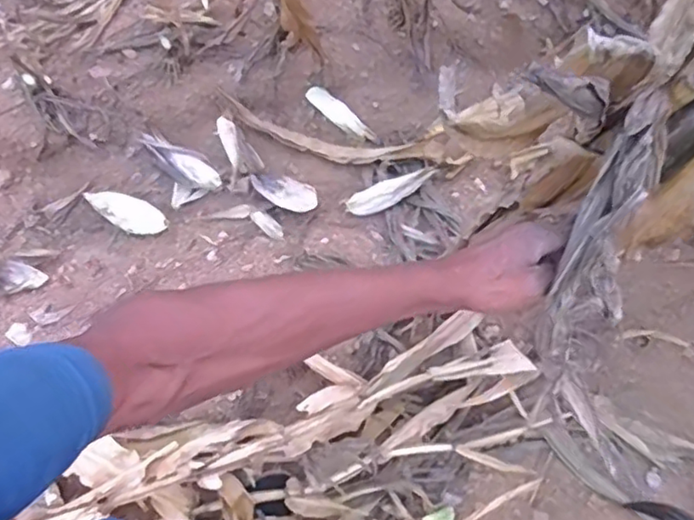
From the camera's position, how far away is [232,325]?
410mm

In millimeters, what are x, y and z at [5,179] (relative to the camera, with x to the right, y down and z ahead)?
(-879, -207, 1597)

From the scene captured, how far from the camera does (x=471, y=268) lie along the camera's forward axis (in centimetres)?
49.9

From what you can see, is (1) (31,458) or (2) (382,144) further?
(2) (382,144)

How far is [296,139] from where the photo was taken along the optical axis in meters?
1.60

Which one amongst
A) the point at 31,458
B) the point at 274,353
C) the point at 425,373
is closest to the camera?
the point at 31,458

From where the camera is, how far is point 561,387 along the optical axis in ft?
1.84

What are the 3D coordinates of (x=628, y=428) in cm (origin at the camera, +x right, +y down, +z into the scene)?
(64.4, 38.5, 138.6)

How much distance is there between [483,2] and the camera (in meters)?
1.63

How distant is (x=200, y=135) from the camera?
161.1 centimetres

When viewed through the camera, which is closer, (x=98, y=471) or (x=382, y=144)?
(x=98, y=471)

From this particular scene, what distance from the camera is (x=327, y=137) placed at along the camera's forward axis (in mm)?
1655

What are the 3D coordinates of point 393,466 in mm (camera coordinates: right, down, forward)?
(100, 444, 1312)

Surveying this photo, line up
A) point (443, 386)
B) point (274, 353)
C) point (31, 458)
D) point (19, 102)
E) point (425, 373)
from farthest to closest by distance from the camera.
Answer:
point (19, 102) > point (443, 386) > point (425, 373) > point (274, 353) > point (31, 458)

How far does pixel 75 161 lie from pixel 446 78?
1.06 metres

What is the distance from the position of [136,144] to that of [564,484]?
1.32 meters

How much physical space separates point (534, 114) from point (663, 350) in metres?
1.04

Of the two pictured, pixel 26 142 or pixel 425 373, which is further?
pixel 26 142

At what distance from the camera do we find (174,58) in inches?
62.08

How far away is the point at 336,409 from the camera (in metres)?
1.24

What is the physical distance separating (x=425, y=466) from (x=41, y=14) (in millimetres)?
1517

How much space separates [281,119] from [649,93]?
50.36 inches

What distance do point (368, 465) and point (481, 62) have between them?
3.678 ft
